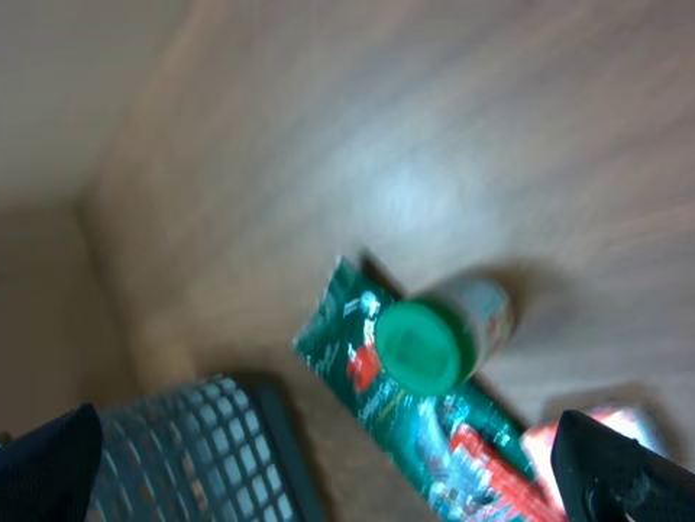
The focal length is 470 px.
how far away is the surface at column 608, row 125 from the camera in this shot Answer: 27.6 cm
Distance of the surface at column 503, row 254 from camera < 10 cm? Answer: no
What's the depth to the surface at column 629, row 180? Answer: 27.6 cm
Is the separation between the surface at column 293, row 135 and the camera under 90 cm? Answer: yes
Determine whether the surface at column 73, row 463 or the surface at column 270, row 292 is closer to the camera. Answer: the surface at column 73, row 463
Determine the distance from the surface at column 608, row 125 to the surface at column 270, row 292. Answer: 36.6 cm
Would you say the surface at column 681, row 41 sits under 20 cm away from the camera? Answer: no
